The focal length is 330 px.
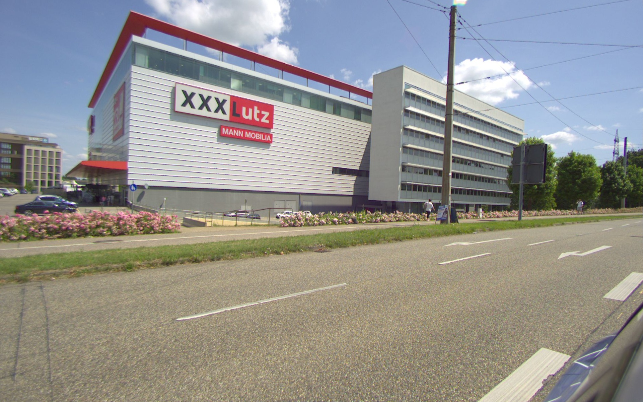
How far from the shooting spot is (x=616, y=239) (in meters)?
13.8

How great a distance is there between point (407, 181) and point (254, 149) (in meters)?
28.9

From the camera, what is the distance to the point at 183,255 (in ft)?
25.4

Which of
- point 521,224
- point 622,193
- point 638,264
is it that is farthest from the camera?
point 622,193

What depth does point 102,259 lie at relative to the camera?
6.91 m

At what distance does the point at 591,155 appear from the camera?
41.9 m

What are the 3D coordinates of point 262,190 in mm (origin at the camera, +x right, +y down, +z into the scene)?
(-10396, -1220, 63368)

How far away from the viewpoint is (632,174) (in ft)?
185

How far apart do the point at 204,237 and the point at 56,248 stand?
380 centimetres

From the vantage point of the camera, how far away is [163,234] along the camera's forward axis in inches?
457

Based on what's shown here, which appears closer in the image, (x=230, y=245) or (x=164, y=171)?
(x=230, y=245)

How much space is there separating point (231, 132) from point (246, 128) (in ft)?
11.0

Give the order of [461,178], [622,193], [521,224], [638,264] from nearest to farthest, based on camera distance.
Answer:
[638,264], [521,224], [622,193], [461,178]

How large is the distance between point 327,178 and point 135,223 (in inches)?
2430

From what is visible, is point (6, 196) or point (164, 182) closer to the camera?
point (164, 182)

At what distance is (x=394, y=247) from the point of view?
10.7 meters

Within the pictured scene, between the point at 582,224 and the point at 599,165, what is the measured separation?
82.4 feet

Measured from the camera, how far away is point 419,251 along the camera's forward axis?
32.3ft

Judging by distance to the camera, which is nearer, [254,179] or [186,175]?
[186,175]

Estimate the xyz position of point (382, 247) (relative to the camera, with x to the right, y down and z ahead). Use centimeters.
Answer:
(210, 153, 1059)

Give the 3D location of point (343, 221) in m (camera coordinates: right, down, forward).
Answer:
(1.44, 1.29, 17.96)

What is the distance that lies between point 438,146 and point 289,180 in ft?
106

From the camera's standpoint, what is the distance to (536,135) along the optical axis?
1419 inches
